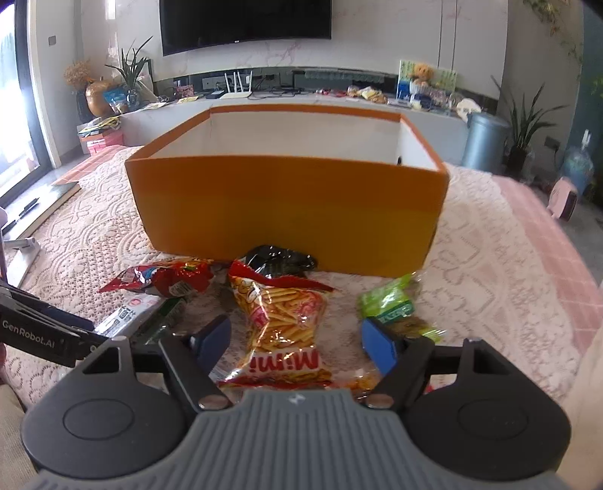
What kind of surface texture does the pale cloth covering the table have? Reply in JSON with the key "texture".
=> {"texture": "raised, lace-like pattern"}
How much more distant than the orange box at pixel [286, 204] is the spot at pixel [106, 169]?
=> 0.288 metres
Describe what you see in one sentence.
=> A gripper reaches toward several snack packets lying in front of an orange box on a table with a patterned cloth, with a TV, plants and a cluttered ledge in the background.
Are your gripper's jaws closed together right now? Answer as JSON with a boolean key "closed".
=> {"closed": false}
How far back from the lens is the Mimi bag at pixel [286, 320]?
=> 0.176 metres
